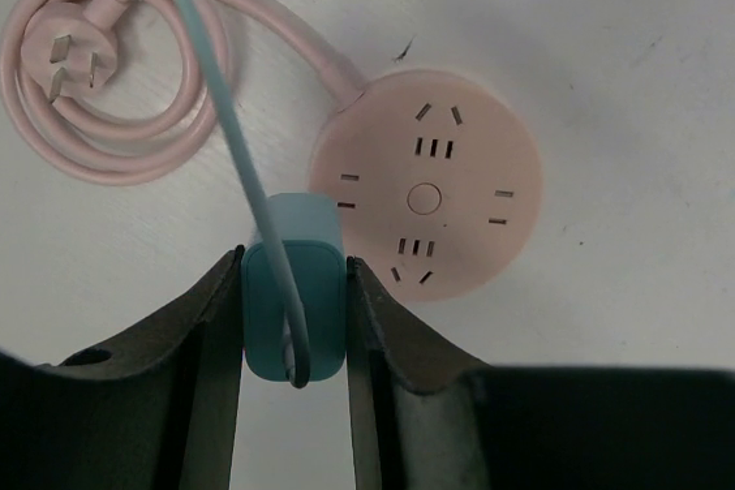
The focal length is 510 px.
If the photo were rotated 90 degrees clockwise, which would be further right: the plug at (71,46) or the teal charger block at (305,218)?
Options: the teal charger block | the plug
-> the plug
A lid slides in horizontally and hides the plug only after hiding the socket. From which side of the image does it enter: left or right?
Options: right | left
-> right
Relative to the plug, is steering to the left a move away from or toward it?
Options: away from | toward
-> toward
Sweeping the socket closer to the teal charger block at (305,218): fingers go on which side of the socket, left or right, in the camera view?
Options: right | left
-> right
